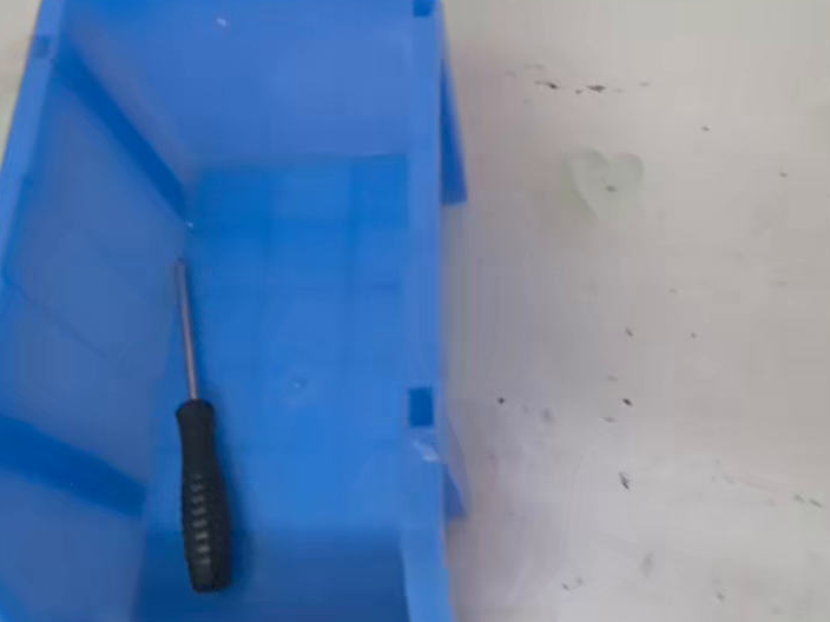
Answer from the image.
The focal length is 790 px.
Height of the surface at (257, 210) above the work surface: 0 millimeters
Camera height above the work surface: 317 millimeters
